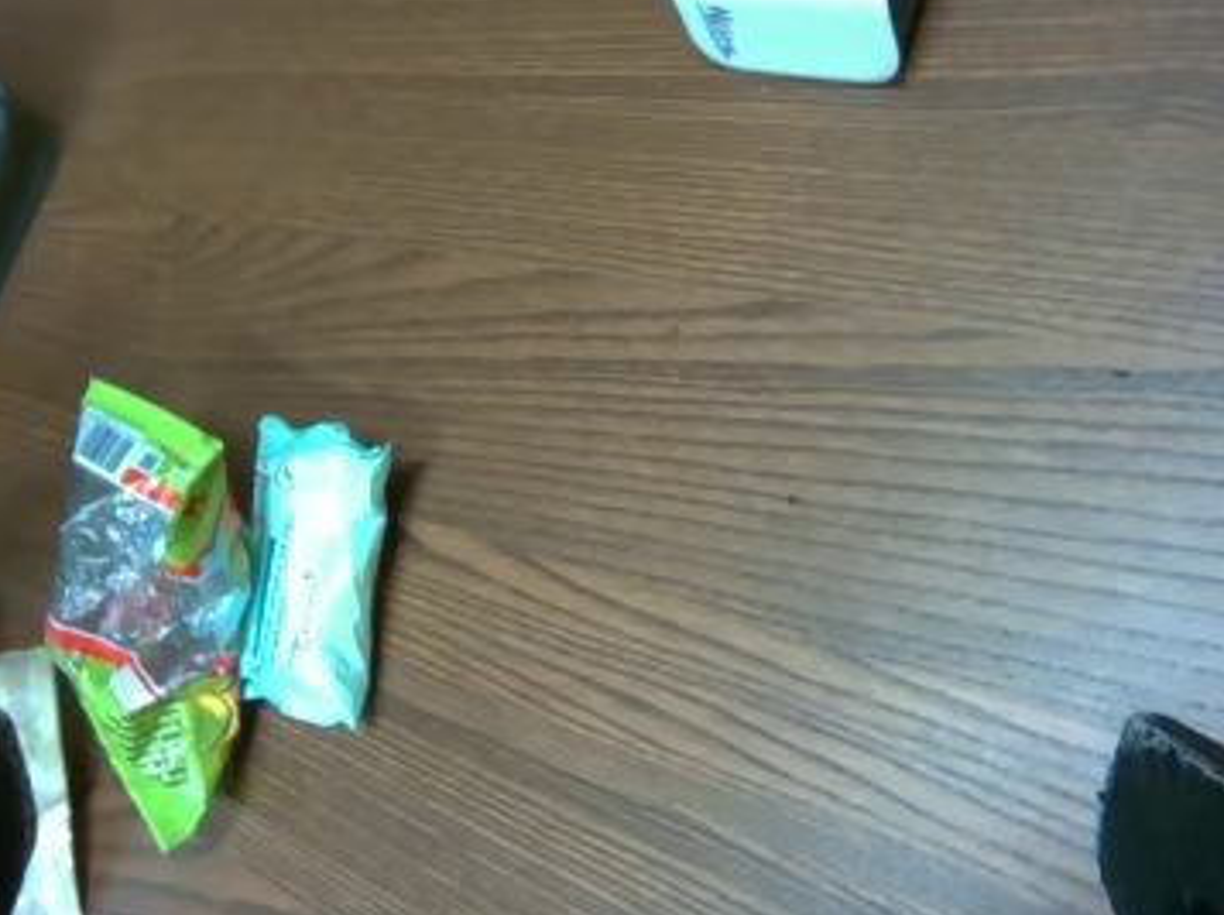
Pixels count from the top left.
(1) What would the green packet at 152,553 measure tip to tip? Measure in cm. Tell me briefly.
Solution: 16.9cm.
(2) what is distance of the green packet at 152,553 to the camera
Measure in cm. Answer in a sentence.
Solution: The camera is 46.6cm from the green packet at 152,553.
